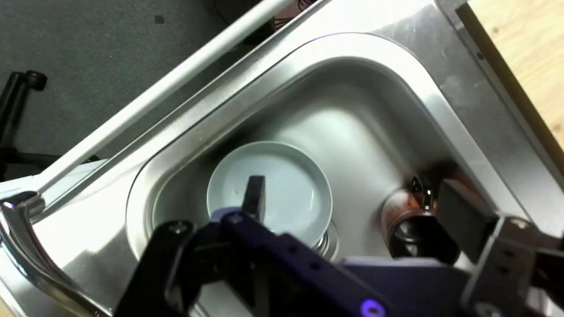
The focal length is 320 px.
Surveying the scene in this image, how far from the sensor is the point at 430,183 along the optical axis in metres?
0.487

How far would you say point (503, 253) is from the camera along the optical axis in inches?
3.61

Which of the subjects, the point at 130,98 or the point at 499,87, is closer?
the point at 499,87

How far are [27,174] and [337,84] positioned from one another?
1566 millimetres

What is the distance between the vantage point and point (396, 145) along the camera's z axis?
493 millimetres

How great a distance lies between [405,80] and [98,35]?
4.706ft

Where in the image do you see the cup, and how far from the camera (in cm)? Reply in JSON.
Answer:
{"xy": [403, 220], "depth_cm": 43.3}

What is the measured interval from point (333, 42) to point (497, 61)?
168mm

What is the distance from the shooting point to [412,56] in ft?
1.098

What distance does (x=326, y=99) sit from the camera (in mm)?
483

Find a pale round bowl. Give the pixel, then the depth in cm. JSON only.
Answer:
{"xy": [282, 185], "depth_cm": 51.2}

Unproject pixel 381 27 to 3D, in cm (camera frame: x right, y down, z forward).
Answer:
(10.2, -13.8, 33.8)

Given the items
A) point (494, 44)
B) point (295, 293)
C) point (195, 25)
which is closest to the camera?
point (295, 293)

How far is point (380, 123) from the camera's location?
1.595 feet

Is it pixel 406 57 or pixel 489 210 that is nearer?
pixel 489 210

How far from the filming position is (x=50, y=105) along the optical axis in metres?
1.415

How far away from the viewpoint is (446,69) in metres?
0.339

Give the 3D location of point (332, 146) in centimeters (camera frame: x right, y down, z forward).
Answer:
(7.4, -2.0, 50.3)

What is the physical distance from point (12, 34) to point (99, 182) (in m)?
1.478
